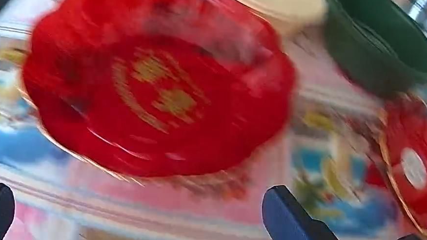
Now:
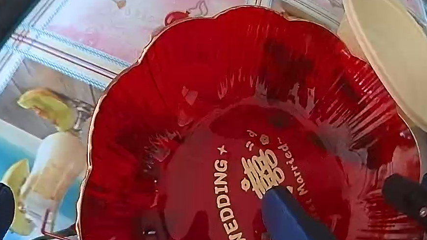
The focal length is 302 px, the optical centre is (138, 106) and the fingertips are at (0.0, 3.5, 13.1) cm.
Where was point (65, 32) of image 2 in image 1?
[20, 19]
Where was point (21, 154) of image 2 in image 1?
out of view
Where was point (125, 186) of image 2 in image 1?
[55, 84]
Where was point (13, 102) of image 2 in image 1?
out of view
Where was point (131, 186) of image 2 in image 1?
[59, 84]
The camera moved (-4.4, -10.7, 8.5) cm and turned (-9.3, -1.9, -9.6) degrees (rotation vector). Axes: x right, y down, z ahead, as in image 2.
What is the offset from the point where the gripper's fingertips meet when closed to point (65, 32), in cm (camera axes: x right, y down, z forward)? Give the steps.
In image 1: (20, 19)
Lens distortion: too large to triangulate
Depth by eye: about 19.1 cm
Right of the camera: about -4.8 cm
Down from the camera: about -4.9 cm
From the fingertips = (right, down, depth) - fingertips = (-4.8, -4.9, 19.1) - (0.0, 3.5, 13.1) = (-4.8, -8.4, 6.0) cm
Would closing now pinch that exact spot? no
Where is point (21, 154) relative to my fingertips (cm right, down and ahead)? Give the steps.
In image 1: out of view, so can't triangulate
Depth by eye: about 15.4 cm
Right of the camera: about -6.4 cm
Down from the camera: about 2.6 cm
From the fingertips = (right, down, depth) - fingertips = (-6.4, 2.6, 15.4) - (0.0, 3.5, 13.1) = (-6.4, -0.9, 2.3) cm
Would closing now pinch that exact spot? no
